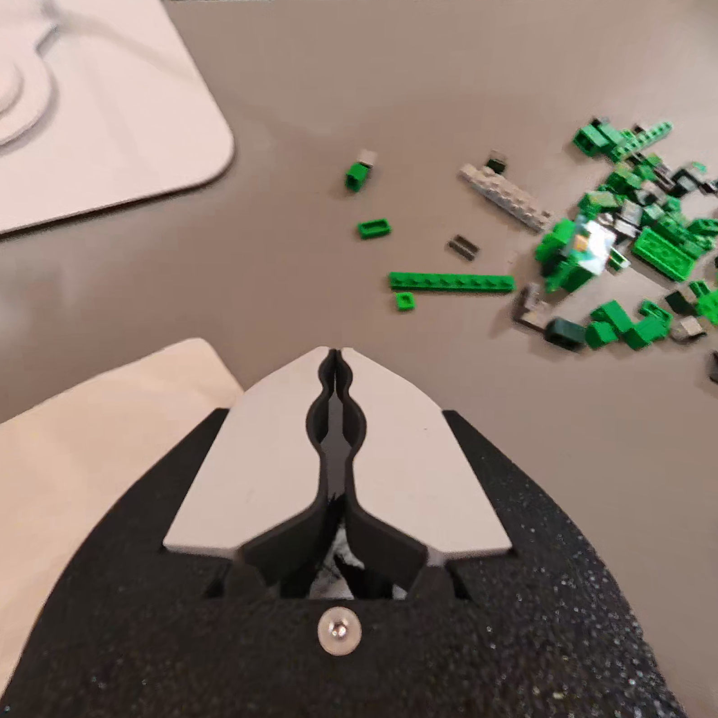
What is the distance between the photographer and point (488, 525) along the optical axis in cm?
6.8

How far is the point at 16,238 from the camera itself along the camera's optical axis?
0.151 meters

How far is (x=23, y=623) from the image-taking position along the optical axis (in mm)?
103

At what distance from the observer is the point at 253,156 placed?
0.195 m

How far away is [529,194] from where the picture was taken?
8.81 inches

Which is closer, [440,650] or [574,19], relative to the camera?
[440,650]

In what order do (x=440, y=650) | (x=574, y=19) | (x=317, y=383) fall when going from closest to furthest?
(x=440, y=650), (x=317, y=383), (x=574, y=19)

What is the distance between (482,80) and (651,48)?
16.5 centimetres

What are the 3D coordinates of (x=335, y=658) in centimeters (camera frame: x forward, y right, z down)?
(4.5, -0.3, 3.9)

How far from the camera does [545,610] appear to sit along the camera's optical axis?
5.6cm

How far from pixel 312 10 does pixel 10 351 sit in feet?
0.898

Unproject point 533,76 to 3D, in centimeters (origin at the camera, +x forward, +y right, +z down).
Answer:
(26.9, 11.7, -19.1)

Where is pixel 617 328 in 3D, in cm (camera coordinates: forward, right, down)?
(18.8, 12.5, -1.4)

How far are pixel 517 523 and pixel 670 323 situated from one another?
19.4cm

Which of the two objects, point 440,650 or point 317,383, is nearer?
point 440,650

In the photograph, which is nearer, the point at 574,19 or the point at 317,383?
the point at 317,383

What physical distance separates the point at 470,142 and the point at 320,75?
99 millimetres

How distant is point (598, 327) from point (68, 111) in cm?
27.9

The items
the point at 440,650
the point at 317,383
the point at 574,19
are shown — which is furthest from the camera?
the point at 574,19

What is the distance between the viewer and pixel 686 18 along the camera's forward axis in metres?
0.340

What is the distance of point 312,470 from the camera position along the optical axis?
0.253ft

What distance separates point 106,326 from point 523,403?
183 millimetres

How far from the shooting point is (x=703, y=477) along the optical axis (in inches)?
6.81
